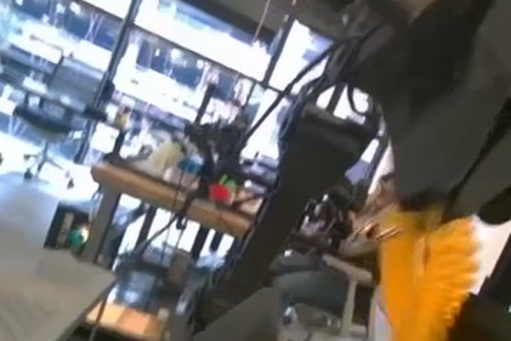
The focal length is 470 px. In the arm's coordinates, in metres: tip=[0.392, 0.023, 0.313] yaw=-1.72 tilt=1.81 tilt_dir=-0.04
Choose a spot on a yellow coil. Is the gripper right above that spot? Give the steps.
Yellow coil: at (428, 257)
Spot straight below the gripper: (365, 307)
Offset right in the image ≈ 0.008 m
Offset up in the image ≈ -0.004 m
Image right, in the arm's axes = (cos(yaw), sin(yaw)) = (cos(-1.72), sin(-1.72)) = (-0.149, -0.989)
Image up, in the arm's axes = (-sin(yaw), cos(yaw)) = (0.989, -0.149)
Move = offset right × image right + offset up × image up = 0.008 × (-0.149, -0.989) + (-0.004) × (0.989, -0.149) = (-0.005, -0.007) m
Goal = tip + move = (0.392, 0.023) + (-0.005, -0.007) = (0.387, 0.016) m
Length of the move = √((-0.005)² + (-0.007)²) = 0.009 m
Lined up (within 0.02 m)? 0.009 < 0.02, so yes
